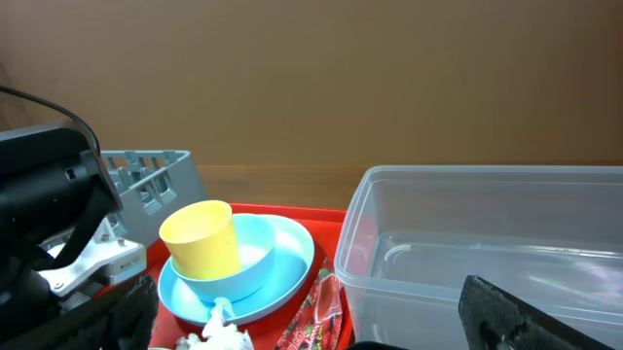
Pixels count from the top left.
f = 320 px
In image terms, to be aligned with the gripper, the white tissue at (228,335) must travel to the right.
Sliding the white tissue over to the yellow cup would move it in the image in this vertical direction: up.
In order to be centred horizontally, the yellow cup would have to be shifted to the right.
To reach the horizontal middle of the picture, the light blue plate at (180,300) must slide right.
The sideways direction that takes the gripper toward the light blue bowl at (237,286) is left.
